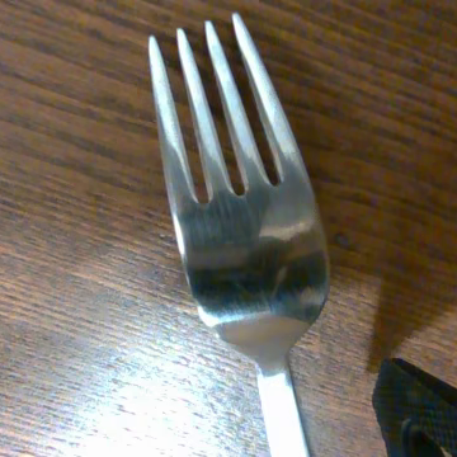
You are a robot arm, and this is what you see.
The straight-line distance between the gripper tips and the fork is 4 cm.
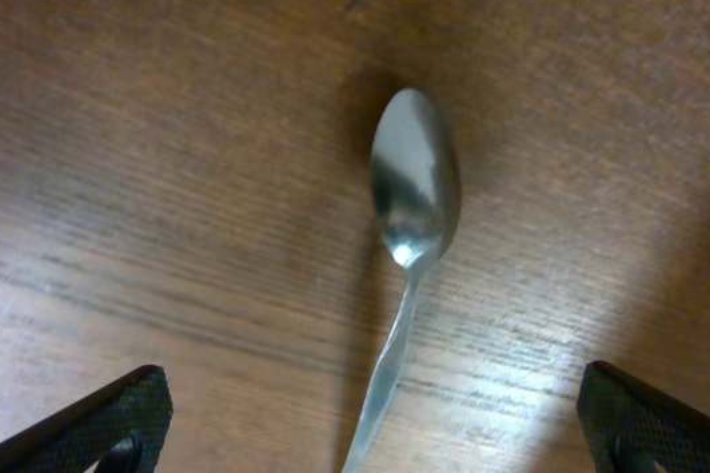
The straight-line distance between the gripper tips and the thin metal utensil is 5 cm.
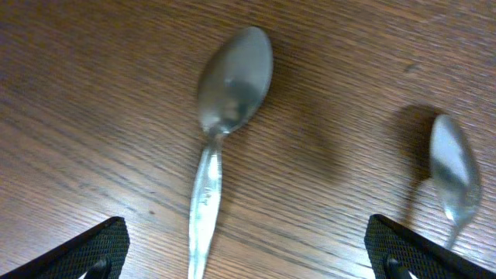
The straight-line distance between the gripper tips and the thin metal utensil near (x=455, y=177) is 8 cm.
